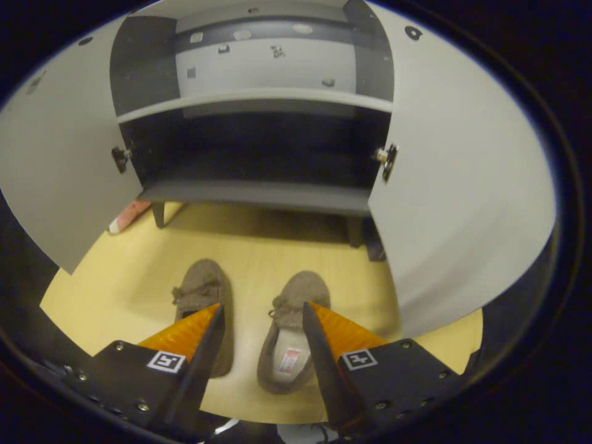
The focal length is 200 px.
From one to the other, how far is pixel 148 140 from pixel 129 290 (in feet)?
1.209

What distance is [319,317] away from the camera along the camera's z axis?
0.389ft

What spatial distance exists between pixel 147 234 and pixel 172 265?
141 millimetres

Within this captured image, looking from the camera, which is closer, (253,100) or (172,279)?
(172,279)

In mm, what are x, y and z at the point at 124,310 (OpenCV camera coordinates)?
(-301, 185, 223)

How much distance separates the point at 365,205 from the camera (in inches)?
13.03

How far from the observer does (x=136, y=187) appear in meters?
0.292

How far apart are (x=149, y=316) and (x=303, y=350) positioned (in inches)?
10.22

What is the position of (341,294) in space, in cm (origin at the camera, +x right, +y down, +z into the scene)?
(8.4, 14.3, 32.5)

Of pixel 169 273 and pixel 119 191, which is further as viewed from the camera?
pixel 169 273

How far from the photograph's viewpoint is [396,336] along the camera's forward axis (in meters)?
0.259

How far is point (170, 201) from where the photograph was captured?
315mm

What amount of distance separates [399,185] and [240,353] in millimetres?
338

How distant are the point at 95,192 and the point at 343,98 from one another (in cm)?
40.3

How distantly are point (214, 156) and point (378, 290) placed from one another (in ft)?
1.686

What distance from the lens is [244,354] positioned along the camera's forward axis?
22.2 cm

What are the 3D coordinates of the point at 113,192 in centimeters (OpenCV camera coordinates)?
(-30.7, -6.3, 23.0)

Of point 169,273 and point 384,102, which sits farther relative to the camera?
point 169,273

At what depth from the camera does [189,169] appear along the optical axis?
15.79 inches

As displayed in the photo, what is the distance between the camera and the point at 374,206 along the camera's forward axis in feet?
0.987

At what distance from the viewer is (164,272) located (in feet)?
1.011

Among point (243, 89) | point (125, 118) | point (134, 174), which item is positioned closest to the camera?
point (125, 118)

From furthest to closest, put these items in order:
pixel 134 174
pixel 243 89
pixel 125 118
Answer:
pixel 243 89
pixel 134 174
pixel 125 118
